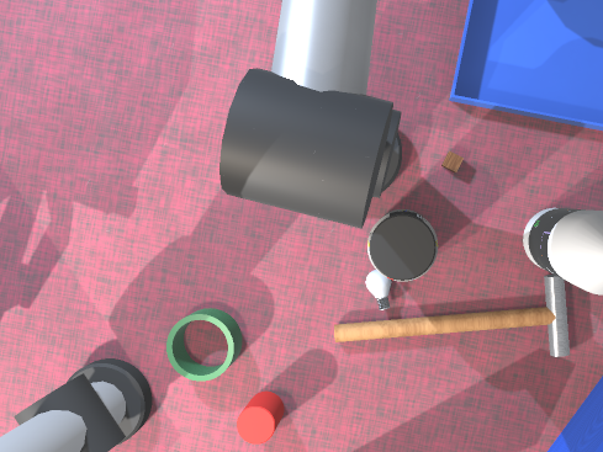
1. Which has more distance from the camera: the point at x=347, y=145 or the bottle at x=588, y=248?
The farther one is the bottle at x=588, y=248.
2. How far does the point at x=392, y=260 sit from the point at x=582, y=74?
Around 38.3 cm, point to point.
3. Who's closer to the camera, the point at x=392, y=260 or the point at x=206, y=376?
Going with the point at x=392, y=260.
